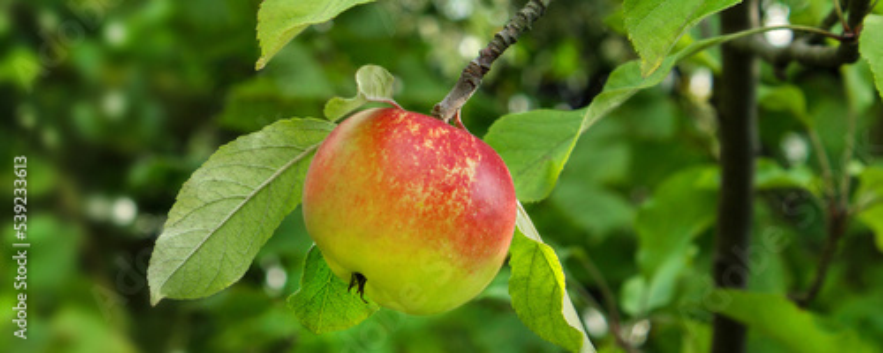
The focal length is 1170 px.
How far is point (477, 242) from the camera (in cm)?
39.1
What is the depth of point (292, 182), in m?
0.43
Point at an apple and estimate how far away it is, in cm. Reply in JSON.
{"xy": [410, 209], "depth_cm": 38.0}
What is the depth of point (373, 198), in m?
0.38
